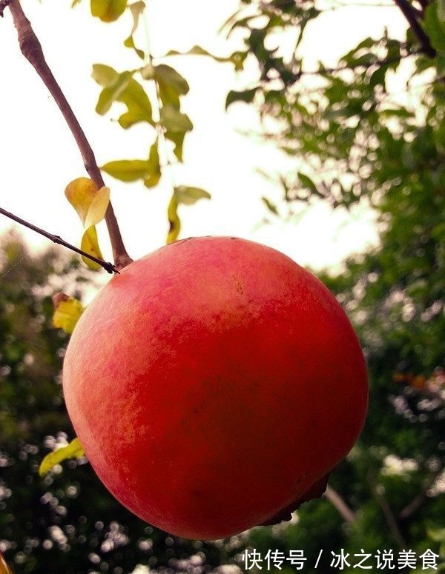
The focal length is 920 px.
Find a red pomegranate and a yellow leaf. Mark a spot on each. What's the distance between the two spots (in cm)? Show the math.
Red pomegranate: at (214, 386), depth ≈ 26.5 cm
Yellow leaf: at (87, 200), depth ≈ 30.3 cm
Gap in the image plane ≈ 7.1 cm
Depth gap = 30.3 − 26.5 = 3.8 cm
Distance = √(gap in the image plane² + depth gap²) = √(7.1² + 3.8²) = 8.1 cm
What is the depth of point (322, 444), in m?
0.279
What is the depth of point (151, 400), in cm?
26.6
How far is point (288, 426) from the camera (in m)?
0.270
